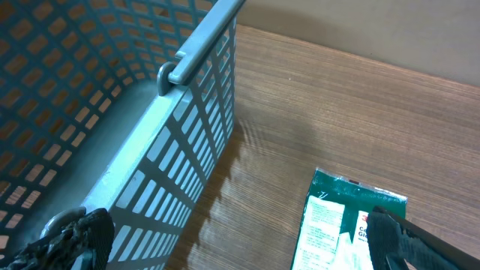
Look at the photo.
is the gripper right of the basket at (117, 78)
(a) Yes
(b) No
(a) Yes
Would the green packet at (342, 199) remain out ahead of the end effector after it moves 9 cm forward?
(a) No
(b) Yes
(b) Yes
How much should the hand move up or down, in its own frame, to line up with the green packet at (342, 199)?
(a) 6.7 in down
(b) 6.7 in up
(a) 6.7 in down
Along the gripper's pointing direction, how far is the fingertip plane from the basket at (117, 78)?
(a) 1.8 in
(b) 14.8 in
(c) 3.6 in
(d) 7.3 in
(b) 14.8 in
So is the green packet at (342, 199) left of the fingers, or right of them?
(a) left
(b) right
(b) right
